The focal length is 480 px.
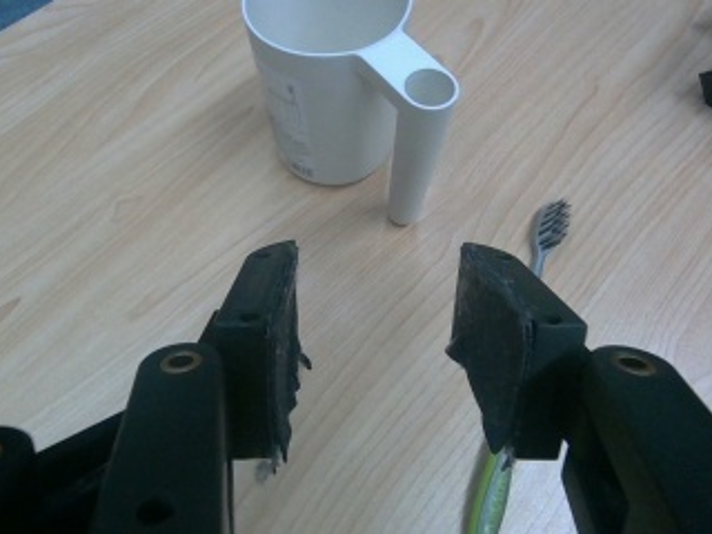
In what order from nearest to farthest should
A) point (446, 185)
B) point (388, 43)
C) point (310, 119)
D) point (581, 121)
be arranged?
1. point (388, 43)
2. point (310, 119)
3. point (446, 185)
4. point (581, 121)

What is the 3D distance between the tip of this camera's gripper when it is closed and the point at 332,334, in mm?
135

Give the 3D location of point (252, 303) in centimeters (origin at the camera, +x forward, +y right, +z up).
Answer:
(8.2, -1.8, -0.6)

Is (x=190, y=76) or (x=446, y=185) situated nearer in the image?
(x=446, y=185)

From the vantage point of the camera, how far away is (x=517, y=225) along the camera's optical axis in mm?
275

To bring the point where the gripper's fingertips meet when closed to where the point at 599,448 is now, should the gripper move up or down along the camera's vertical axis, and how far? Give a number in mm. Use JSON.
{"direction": "down", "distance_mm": 18}

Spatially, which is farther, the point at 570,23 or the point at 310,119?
the point at 570,23

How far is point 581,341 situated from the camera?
0.077 metres

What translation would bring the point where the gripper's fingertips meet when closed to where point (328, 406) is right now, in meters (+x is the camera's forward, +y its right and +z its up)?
(0.116, -0.018, -0.059)

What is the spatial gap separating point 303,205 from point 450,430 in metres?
0.143

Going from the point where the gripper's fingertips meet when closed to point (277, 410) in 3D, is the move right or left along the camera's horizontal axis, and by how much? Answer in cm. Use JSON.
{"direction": "left", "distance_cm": 1.7}

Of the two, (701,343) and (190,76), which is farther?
(190,76)

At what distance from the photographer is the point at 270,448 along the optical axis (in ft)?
0.262

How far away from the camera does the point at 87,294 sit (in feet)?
0.823

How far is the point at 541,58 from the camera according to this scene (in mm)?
331

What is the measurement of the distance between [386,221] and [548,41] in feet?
0.611

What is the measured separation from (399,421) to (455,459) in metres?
0.030

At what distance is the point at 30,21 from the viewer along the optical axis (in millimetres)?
341

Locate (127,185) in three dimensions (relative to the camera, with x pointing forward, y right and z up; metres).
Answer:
(0.281, -0.136, 0.048)

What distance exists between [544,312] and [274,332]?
4.4cm

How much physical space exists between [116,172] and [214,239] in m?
0.080

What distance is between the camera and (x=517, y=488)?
0.216 m

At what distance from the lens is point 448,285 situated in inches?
10.16

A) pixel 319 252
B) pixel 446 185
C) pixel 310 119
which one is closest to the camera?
pixel 310 119

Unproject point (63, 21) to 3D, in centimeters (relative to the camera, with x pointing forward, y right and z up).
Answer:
(34.1, -21.4, 18.0)

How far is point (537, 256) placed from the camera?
262mm

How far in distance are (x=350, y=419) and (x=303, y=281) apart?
0.245 ft
